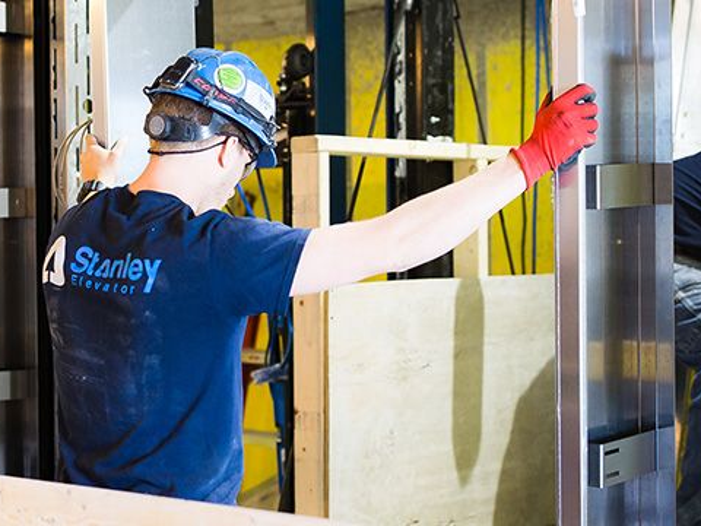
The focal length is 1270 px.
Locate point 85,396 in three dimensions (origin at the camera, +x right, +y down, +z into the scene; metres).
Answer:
(-0.41, 0.21, 1.92)

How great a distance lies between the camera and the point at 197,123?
1.91 metres

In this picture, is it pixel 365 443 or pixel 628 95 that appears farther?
pixel 365 443

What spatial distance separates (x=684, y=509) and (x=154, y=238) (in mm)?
2355

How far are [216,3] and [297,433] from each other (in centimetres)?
392

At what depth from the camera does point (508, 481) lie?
364 cm

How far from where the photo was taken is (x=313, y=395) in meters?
3.01

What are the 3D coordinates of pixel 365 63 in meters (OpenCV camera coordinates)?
(0.08, -1.04, 6.64)

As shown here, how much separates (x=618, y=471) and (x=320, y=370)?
117cm

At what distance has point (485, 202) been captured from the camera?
1768 millimetres

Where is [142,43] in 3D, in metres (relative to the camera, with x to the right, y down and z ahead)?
(-0.43, -0.46, 2.60)

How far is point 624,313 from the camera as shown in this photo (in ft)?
6.58

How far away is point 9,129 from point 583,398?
1.50 metres

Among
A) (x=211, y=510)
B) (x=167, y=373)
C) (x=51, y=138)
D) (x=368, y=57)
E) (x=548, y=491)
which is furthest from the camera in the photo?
(x=368, y=57)

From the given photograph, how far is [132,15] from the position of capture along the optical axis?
2.59m

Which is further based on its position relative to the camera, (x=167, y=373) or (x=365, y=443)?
(x=365, y=443)

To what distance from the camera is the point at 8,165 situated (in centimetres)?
278

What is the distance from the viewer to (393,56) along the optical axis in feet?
12.7

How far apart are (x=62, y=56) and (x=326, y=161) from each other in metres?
0.66

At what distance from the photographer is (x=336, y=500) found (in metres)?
3.03

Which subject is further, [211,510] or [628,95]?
[628,95]

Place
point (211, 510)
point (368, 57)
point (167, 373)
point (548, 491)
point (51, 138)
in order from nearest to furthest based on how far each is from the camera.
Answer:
point (211, 510), point (167, 373), point (51, 138), point (548, 491), point (368, 57)

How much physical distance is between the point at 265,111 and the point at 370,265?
1.17ft
